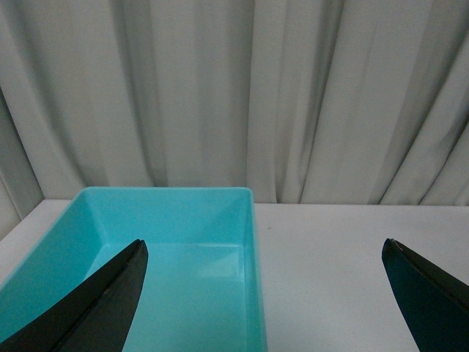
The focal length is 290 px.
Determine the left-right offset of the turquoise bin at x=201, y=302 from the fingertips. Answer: left 0.050 m
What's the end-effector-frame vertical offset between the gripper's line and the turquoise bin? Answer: down 0.249 m
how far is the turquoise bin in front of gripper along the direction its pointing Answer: 0.165 m
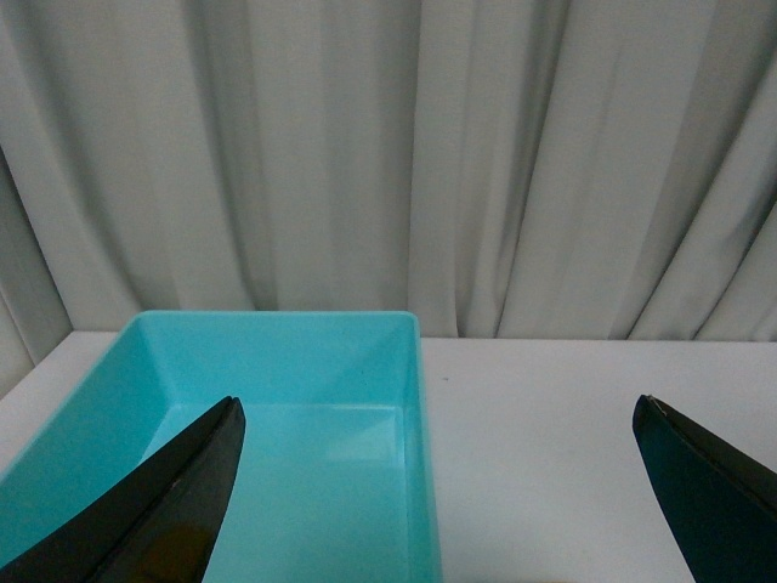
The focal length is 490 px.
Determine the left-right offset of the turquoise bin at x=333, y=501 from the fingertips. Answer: left 0.051 m
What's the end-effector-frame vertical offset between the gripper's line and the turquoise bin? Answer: down 0.250 m
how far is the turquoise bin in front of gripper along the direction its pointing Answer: 0.166 m
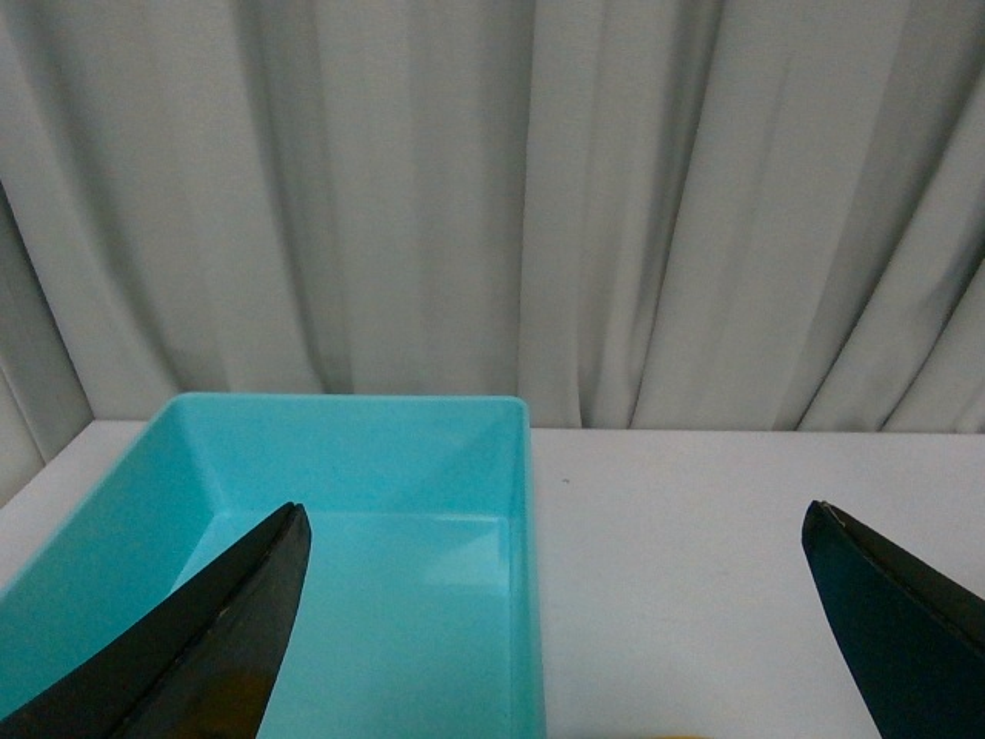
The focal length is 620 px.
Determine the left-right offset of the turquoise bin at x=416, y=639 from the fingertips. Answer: left 0.054 m
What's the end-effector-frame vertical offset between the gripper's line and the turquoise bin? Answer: down 0.250 m
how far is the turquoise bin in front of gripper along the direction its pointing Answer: 0.162 m
